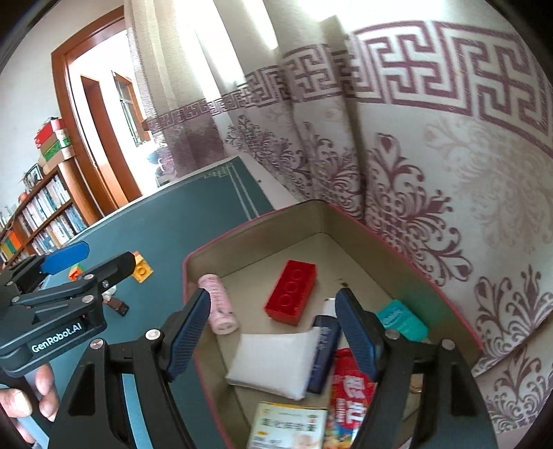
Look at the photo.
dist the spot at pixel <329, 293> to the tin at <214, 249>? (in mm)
approximately 133 mm
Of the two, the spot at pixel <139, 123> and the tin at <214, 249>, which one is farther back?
the spot at pixel <139, 123>
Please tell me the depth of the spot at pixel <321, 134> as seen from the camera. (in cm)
approximately 17.1 cm
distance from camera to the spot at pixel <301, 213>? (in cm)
approximately 25.5 cm
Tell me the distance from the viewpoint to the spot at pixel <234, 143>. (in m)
approximately 0.627 m
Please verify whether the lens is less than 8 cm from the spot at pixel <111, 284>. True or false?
false
